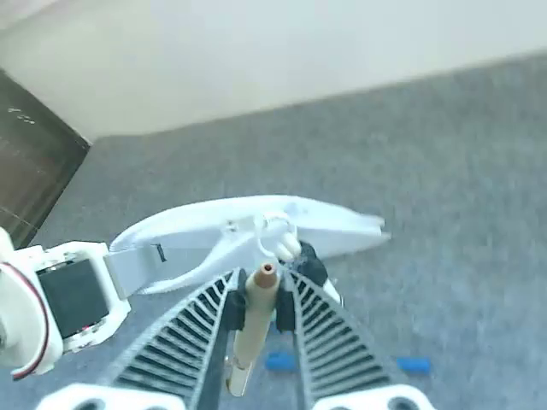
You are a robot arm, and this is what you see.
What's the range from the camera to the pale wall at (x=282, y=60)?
50.9 centimetres or so.

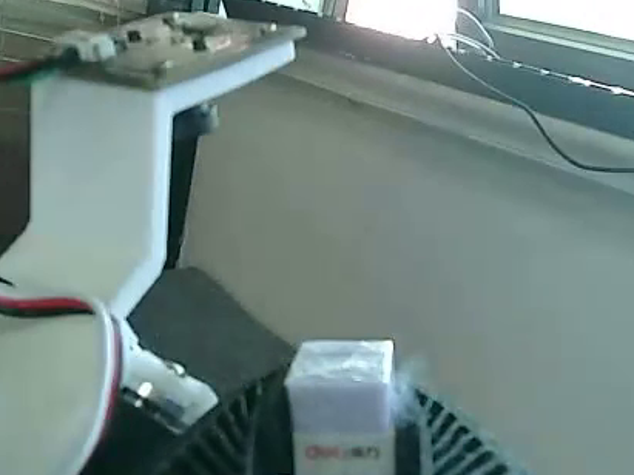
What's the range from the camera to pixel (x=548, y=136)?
41.9 centimetres or so.

